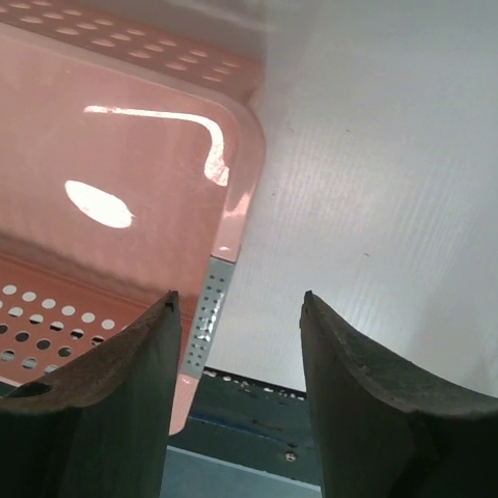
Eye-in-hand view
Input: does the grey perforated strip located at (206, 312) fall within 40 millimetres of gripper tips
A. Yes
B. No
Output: B. No
